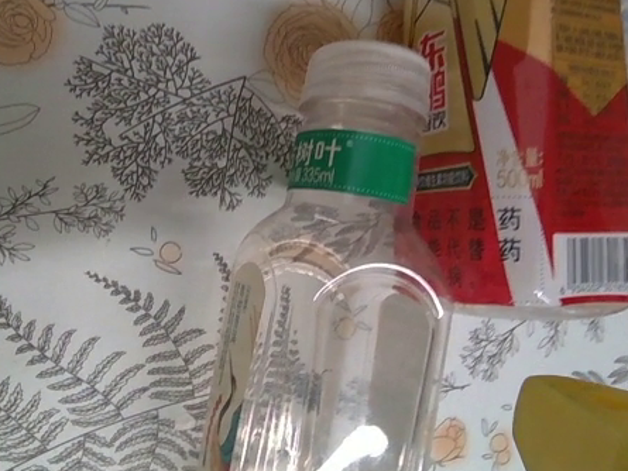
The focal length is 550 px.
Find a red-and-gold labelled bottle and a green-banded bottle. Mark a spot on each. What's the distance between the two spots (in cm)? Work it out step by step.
Red-and-gold labelled bottle: at (520, 131), depth: about 15.9 cm
Green-banded bottle: at (336, 329), depth: about 14.3 cm
Difference in the image plane: about 7.8 cm
Depth difference = 15.9 - 14.3 = 1.6 cm
Distance = sqrt(difference in the image plane^2 + depth difference^2) = sqrt(7.8^2 + 1.6^2) = 8.0 cm
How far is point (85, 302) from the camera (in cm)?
17.8
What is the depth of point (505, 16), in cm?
16.4
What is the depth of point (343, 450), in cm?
14.1
